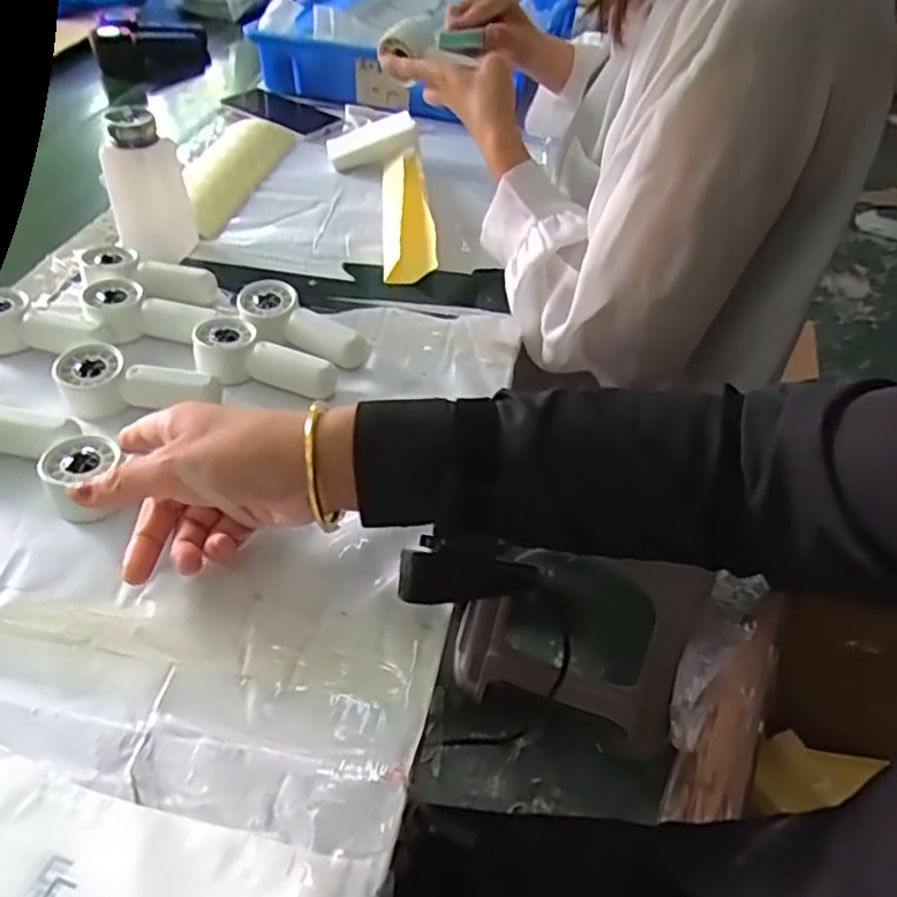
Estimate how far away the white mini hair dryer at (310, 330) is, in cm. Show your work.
Edges: (242, 288), (357, 367)
Actual size ≈ 11.1 cm
Size in pixels = √((357 - 242)² + (367 - 288)²) = 140 px
Focal length ≈ 710 px
Depth = focal length × actual size / size in pixels = 710 × 11.1 / 140 = 56.3 cm
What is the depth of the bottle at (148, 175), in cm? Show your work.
Edges: (124, 105), (166, 262)
Actual size ≈ 14.4 cm
Size in pixels = √((166 - 124)² + (262 - 105)²) = 163 px
Depth = focal length × actual size / size in pixels = 710 × 14.4 / 163 = 62.7 cm
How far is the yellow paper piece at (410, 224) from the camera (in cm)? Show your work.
Edges: (408, 149), (410, 284)
Actual size ≈ 14.0 cm
Size in pixels = √((410 - 408)² + (284 - 149)²) = 135 px
Depth = focal length × actual size / size in pixels = 710 × 14.0 / 135 = 73.6 cm
